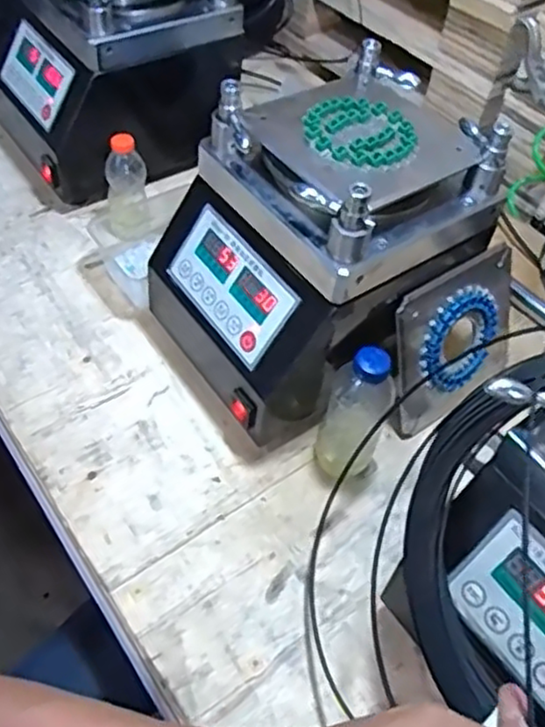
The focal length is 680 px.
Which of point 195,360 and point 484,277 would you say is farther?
point 195,360

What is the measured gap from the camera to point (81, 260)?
2.858ft

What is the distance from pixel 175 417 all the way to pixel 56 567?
0.799 m

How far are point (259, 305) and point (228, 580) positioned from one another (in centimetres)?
25.2

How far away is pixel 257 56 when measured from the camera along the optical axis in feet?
4.269

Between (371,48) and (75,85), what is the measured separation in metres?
0.369

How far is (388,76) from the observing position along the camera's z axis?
0.703m

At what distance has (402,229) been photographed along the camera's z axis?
59.8 cm

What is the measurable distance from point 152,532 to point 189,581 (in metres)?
0.058

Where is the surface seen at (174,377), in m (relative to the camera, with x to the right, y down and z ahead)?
(-0.111, 0.014, 0.772)

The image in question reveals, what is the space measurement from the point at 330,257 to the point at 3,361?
407 millimetres

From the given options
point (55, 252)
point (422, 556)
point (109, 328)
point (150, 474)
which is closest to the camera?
point (422, 556)

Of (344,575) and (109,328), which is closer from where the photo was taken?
(344,575)

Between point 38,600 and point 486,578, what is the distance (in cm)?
112.8

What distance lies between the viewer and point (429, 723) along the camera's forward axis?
0.399 m

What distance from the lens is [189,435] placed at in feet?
2.372

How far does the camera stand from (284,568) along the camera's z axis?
0.644m

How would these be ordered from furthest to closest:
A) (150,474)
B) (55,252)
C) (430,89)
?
(430,89) → (55,252) → (150,474)

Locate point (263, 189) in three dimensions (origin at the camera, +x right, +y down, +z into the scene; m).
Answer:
(-0.009, -0.162, 0.621)

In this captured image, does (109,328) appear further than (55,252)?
No

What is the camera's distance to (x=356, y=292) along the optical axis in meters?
0.584

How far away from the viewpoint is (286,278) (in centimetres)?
62.0

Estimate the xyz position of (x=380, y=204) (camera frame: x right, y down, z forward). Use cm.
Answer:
(9.0, -13.4, 56.2)
